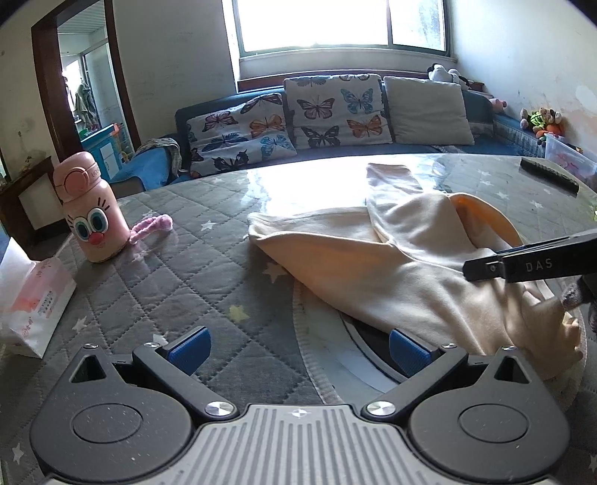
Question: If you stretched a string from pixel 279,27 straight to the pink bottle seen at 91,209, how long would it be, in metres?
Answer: 2.59 m.

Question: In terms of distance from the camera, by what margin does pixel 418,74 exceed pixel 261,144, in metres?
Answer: 0.43 m.

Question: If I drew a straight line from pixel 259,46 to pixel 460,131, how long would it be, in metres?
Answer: 1.88 m.

